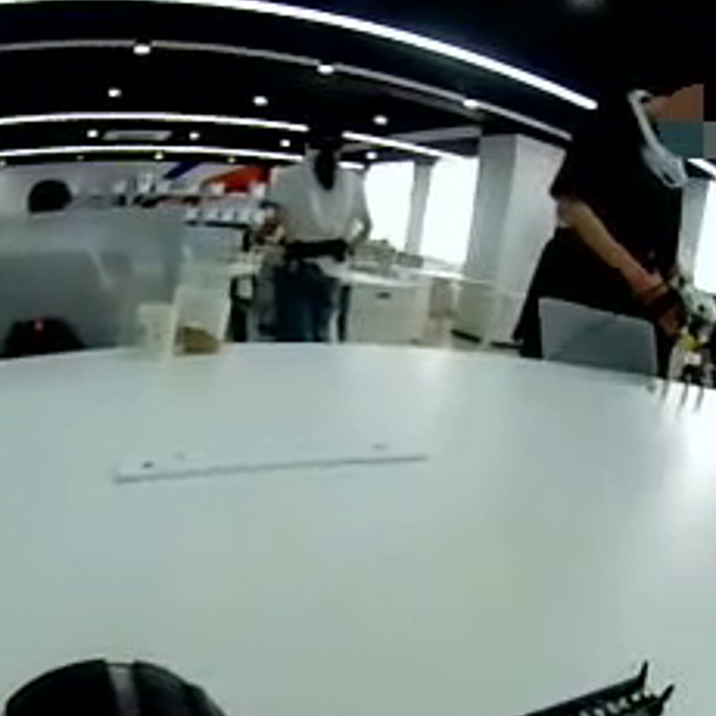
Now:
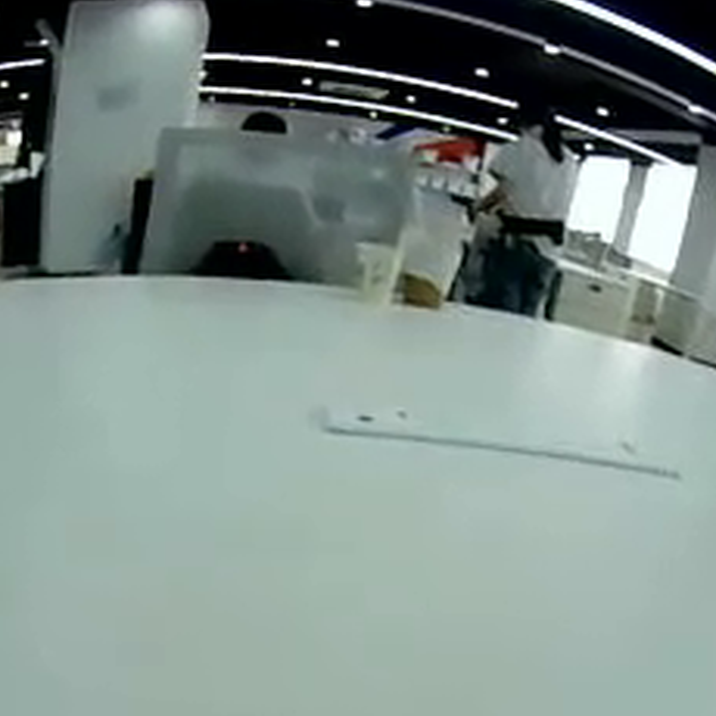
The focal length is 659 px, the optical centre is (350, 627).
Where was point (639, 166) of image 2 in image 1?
[423, 166]
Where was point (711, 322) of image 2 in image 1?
[506, 303]
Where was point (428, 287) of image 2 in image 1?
[203, 335]
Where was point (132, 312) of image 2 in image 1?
out of view
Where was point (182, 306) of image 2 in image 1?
out of view
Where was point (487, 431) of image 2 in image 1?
[253, 455]
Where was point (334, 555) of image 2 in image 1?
[131, 572]
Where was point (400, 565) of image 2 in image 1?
[180, 570]
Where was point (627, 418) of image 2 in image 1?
[379, 419]
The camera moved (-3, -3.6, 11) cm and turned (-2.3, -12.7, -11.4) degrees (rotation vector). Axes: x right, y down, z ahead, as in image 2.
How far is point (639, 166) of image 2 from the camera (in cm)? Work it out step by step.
In image 1: (423, 166)
Lens distortion: too large to triangulate
Estimated depth: about 493.1 cm
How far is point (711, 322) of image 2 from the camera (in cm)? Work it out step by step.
In image 1: (506, 303)
Lens distortion: too large to triangulate
Estimated depth: about 467.8 cm
